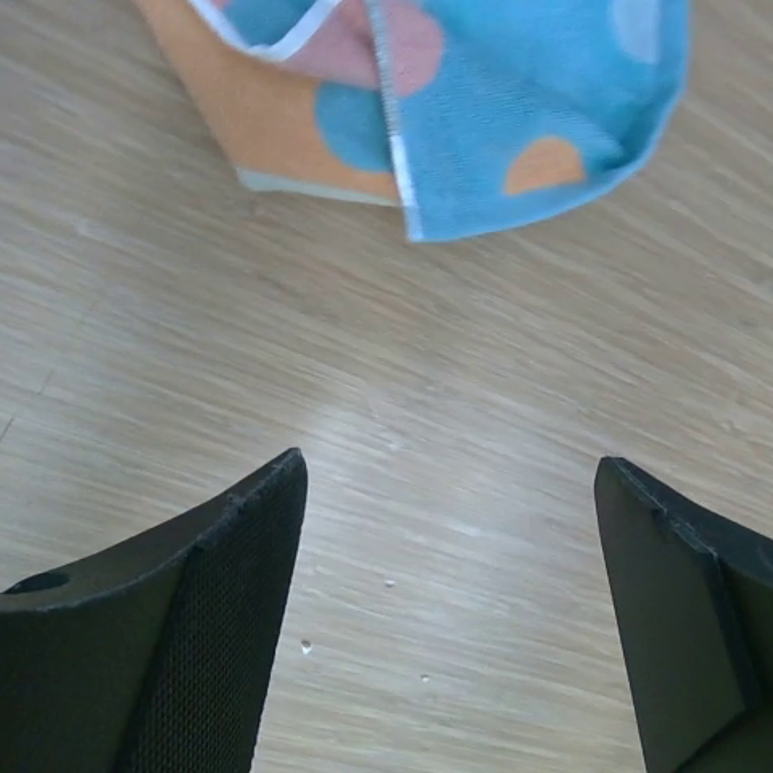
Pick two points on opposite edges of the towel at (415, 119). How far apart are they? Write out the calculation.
Physical size ≈ 19.8 cm
Opposite edges: (206, 119), (667, 119)
Apparent size = 667 - 206 = 461 px
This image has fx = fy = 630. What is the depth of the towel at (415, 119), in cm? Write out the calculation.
Depth = focal length · physical size / apparent size = 630 · 19.8 / 461 = 27.1 cm
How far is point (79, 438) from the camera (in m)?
0.27
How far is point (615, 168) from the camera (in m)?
0.28
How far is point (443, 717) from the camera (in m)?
0.34
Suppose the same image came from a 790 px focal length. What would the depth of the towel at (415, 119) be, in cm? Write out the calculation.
Depth = focal length · physical size / apparent size = 790 · 19.8 / 461 = 33.9 cm
